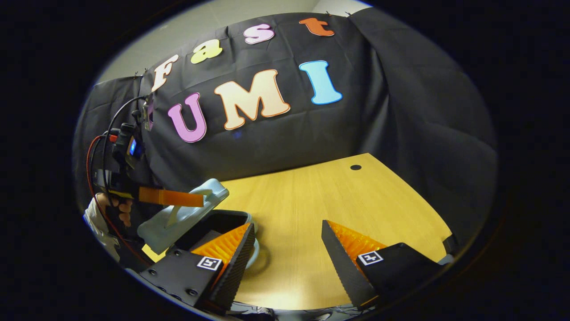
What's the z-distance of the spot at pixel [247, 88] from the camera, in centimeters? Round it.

65 centimeters

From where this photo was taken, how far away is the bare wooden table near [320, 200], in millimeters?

509 millimeters

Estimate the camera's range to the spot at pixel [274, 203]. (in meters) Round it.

0.56 meters

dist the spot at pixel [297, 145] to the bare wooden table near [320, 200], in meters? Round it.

0.38 meters

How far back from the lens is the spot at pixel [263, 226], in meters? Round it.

0.44 meters

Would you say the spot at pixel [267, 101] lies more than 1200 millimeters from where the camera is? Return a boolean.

False

